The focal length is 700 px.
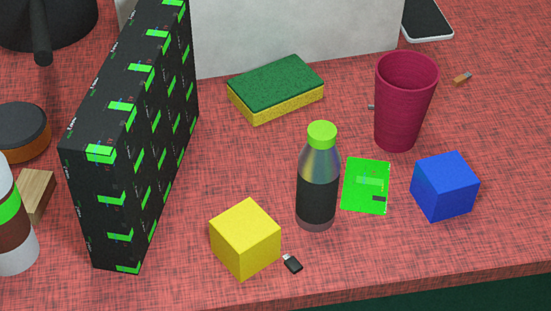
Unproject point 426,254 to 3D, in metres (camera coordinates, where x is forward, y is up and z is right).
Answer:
(0.784, -0.110, 0.168)

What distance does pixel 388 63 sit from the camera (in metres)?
0.857

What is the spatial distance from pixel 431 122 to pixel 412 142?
6.4 centimetres

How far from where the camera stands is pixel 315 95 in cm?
94.6

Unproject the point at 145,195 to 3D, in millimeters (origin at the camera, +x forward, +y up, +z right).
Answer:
(746, -42, -137)

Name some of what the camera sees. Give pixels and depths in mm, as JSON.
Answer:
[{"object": "block", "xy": [444, 186], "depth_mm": 782}, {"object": "plug", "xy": [461, 79], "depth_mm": 975}, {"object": "box", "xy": [133, 132], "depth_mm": 676}, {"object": "card", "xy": [366, 185], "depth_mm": 852}]

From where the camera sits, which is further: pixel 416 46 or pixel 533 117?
pixel 416 46

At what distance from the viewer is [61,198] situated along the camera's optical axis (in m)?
0.833

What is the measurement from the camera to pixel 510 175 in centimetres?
86.8

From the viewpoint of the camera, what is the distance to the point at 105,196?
66.8 cm

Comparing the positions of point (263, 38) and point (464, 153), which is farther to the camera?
point (263, 38)

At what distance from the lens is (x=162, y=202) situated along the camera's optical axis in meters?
0.816

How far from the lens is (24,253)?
0.749 meters

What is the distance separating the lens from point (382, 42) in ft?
3.347

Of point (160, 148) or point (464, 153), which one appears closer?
point (160, 148)

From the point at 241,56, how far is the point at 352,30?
0.161 metres

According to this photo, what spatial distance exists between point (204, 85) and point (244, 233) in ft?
1.007

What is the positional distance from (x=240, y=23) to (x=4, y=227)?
40.4cm
